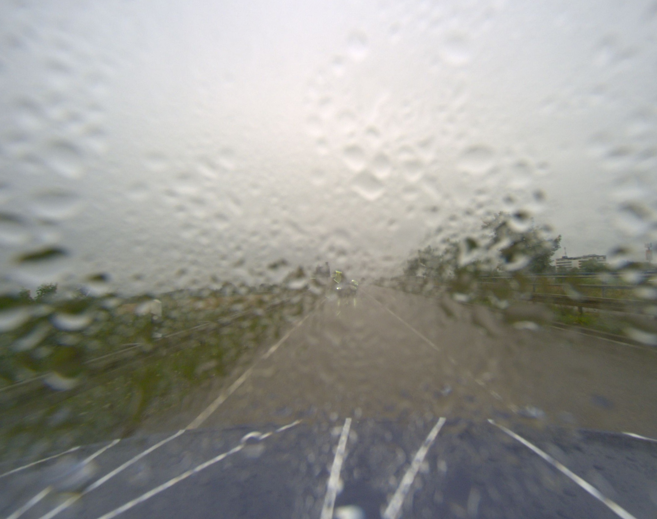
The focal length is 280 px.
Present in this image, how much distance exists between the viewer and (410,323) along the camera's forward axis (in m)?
9.18

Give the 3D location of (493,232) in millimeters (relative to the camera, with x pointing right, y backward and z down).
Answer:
(12834, -20786, -2097)

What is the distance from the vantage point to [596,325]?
6354 millimetres

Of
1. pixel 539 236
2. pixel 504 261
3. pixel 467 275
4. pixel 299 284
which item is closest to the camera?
pixel 539 236

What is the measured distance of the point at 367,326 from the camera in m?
9.14

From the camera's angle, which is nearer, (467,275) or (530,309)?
(530,309)

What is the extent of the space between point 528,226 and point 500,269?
386 cm

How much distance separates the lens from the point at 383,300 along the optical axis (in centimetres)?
1884

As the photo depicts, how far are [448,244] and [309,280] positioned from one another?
128 feet

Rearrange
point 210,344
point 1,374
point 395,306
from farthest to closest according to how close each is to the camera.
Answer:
point 395,306 > point 1,374 > point 210,344

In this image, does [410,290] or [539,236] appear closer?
[539,236]

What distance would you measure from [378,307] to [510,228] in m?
12.4

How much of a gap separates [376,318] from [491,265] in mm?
22135

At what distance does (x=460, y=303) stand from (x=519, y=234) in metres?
9.52

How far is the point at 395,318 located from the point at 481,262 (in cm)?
2199

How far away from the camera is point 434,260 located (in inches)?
1718

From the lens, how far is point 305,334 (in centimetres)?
821

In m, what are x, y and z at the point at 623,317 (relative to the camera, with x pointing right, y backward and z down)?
(6.88, -5.86, 1.34)

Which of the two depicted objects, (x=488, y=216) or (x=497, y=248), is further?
(x=497, y=248)

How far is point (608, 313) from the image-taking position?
6.26 m

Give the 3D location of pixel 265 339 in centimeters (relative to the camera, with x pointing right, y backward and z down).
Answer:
(-171, -772, 222)

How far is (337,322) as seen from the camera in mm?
10290

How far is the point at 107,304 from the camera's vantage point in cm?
937
